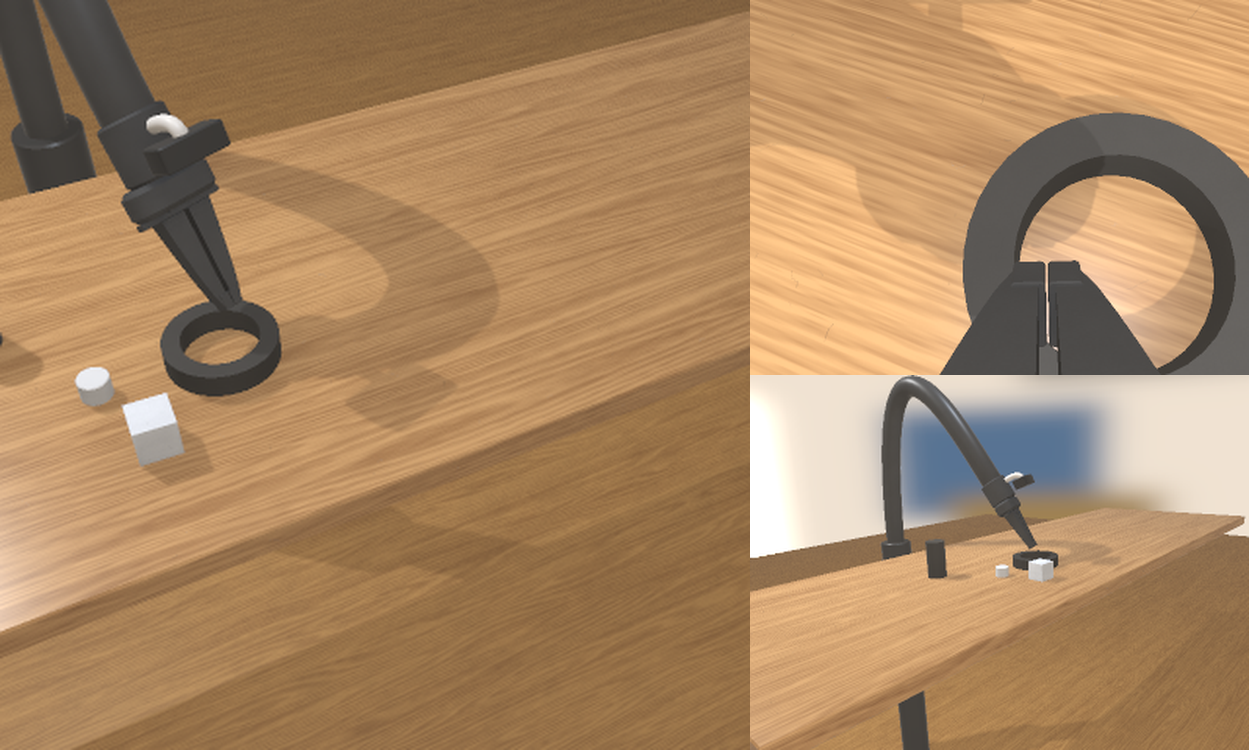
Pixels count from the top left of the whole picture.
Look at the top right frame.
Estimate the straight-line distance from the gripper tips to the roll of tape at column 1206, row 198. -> 0.068m
